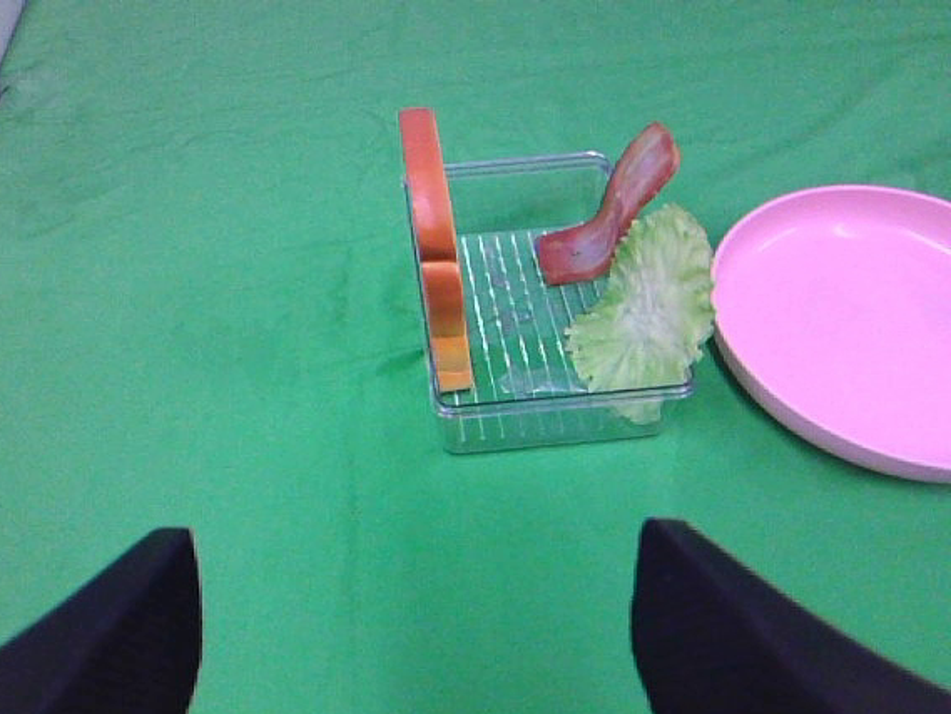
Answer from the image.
(1) Estimate the left/right move needed to align the gripper with the lettuce. A rough figure will do.
Solution: right by 13 centimetres
(2) Along the direction of approach, how far does the lettuce lie ahead of the tips? A rough figure will do.
Solution: 33 centimetres
